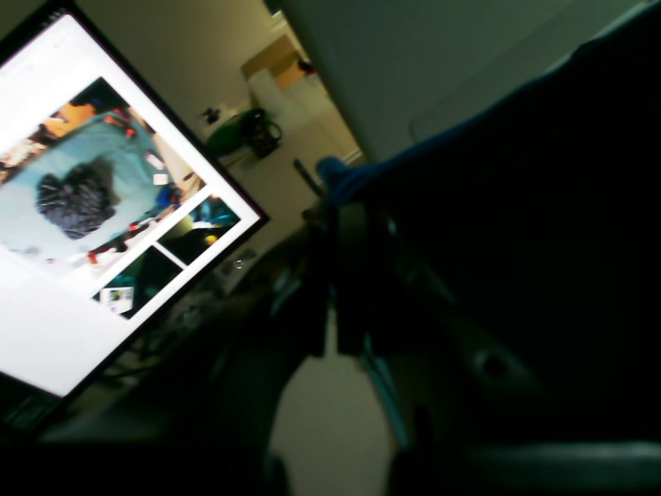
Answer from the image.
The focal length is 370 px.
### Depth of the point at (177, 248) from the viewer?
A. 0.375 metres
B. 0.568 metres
B

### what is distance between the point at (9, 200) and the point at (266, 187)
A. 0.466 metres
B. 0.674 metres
B

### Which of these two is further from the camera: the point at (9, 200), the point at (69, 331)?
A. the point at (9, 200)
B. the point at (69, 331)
B

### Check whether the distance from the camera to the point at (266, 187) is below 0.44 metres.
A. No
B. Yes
A

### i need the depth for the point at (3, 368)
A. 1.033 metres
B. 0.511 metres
B

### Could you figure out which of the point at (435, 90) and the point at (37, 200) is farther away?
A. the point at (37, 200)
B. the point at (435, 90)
B

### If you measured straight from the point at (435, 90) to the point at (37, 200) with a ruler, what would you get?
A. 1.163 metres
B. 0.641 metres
B

